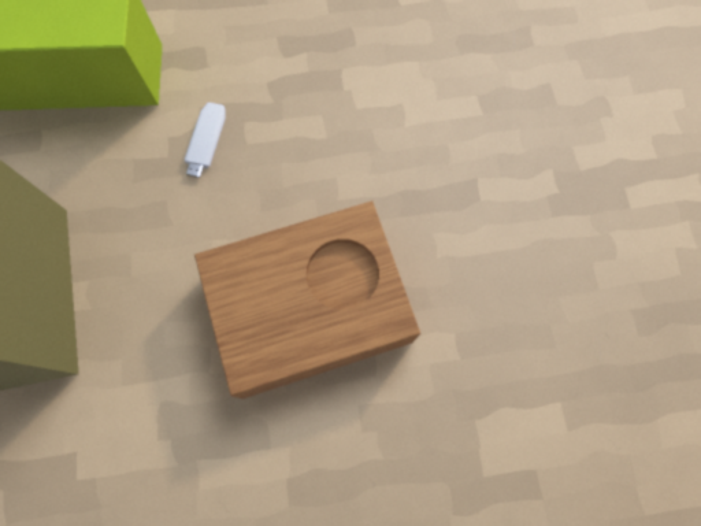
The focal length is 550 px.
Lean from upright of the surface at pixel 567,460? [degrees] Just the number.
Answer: 90
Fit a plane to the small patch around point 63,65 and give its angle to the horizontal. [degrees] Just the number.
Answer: 90
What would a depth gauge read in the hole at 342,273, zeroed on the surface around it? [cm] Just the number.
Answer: 0.5
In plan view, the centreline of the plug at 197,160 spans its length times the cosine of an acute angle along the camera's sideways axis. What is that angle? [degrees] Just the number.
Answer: 78
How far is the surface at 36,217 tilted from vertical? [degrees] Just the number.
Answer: 0
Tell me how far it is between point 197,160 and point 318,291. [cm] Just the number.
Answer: 10.4
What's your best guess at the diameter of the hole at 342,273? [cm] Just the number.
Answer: 3.4
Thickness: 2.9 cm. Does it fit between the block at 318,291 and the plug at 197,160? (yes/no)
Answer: yes
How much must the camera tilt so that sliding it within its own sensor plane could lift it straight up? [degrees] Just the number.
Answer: 74
